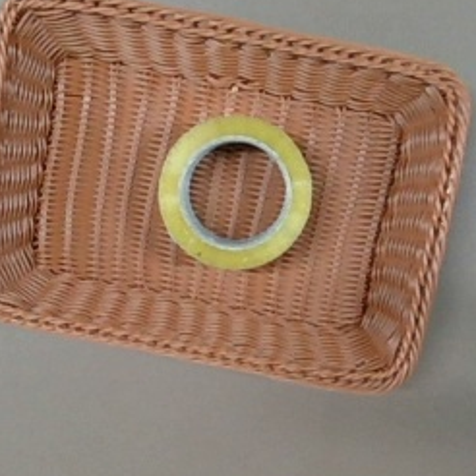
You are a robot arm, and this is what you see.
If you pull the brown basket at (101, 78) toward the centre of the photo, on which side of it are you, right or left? right
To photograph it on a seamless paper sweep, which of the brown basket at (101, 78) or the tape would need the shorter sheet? the tape
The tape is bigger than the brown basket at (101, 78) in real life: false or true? false
